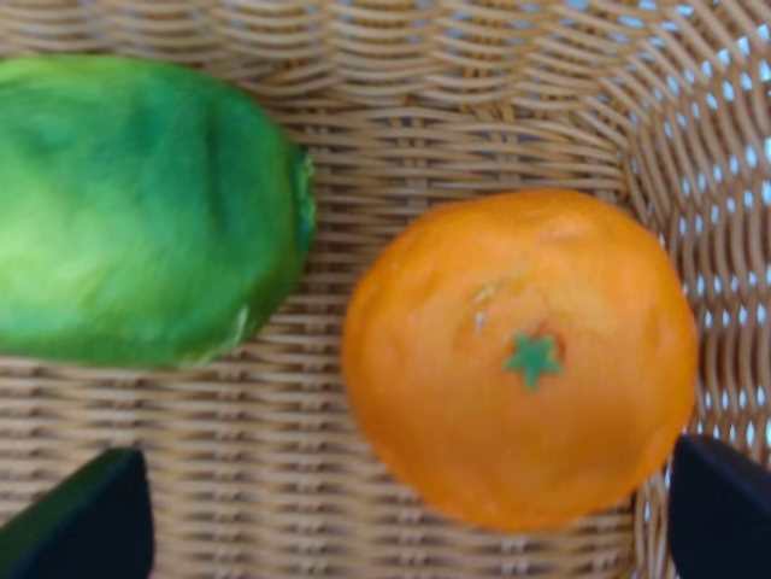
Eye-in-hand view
Q1. Which side is the basket weave on compared to the green fruit at x=143, y=211 in the image, right or left?
A1. right

Q2. Is the green fruit at x=143, y=211 a place that the basket weave reaches by moving closer to the camera or farther from the camera?
A2. closer

Q3. what vertical direction in the picture gets the gripper away from the basket weave, down or up?
A3. down

Q4. In the photo, compared with the green fruit at x=143, y=211, is the basket weave down or up?
A4. up

